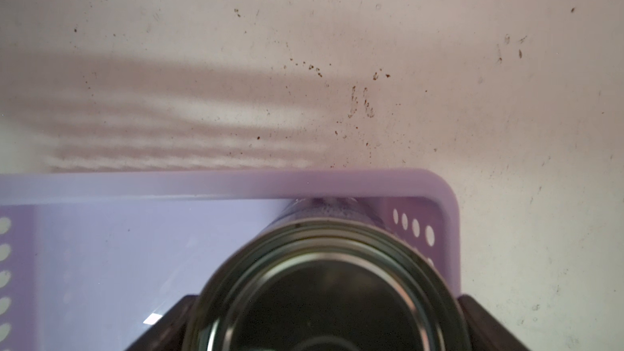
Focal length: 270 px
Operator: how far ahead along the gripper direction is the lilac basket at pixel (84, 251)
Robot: 2.9 inches
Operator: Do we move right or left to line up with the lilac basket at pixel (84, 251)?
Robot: Left
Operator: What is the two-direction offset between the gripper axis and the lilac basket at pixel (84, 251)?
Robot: 6.7 inches to the left, 1.9 inches down
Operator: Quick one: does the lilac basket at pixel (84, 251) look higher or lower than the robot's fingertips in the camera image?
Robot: Higher
